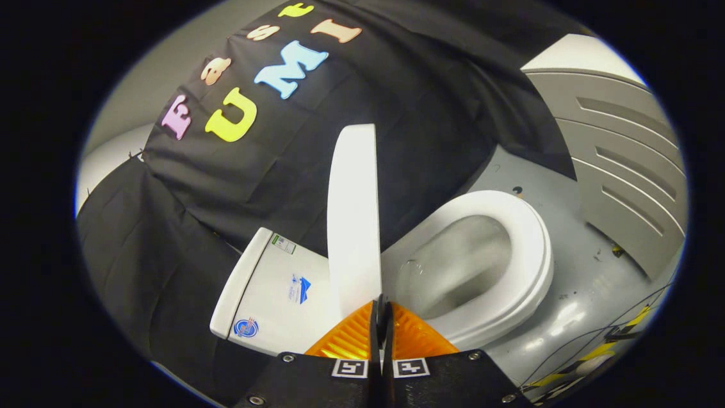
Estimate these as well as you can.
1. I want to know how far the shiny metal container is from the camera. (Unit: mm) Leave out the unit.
Not in this picture
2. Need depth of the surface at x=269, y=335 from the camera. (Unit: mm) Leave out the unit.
295
